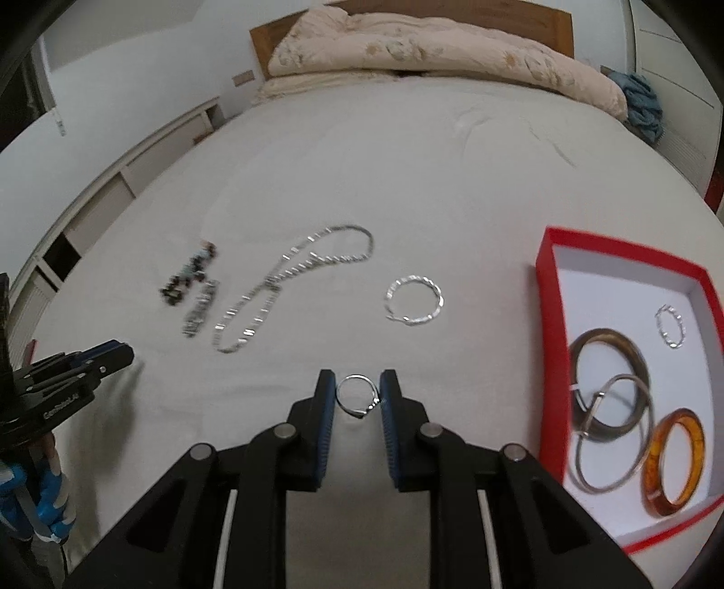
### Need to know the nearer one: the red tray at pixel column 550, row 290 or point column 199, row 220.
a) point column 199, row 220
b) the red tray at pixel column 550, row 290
b)

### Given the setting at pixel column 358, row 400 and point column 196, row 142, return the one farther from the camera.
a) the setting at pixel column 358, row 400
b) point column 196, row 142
b)

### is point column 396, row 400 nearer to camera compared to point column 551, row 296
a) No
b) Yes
b)

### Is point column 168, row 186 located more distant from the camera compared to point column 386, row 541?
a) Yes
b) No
a)

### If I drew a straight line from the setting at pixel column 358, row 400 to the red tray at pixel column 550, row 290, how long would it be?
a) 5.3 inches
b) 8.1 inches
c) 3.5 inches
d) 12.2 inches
a)

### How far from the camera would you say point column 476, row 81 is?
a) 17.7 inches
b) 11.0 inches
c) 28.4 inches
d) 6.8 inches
c)

